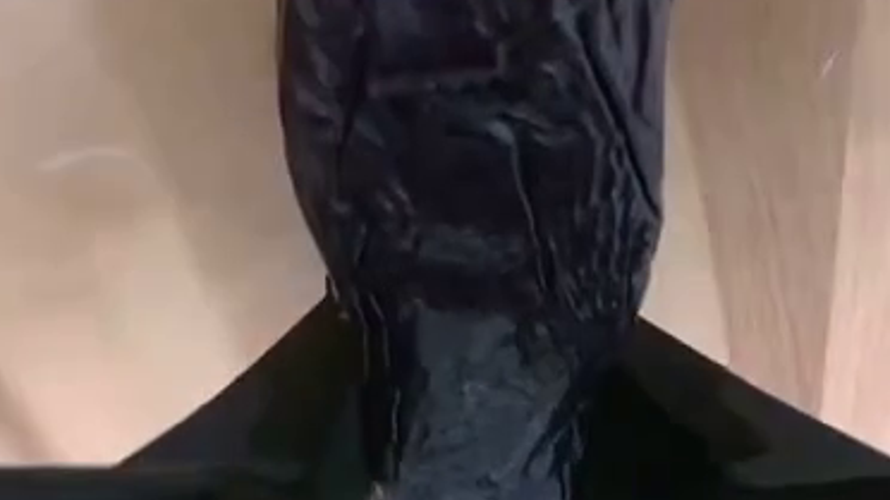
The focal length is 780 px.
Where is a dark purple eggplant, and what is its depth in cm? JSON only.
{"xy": [479, 70], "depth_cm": 7.0}
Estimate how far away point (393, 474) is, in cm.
8.7
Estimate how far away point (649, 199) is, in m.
0.076
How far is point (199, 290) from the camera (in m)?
0.122
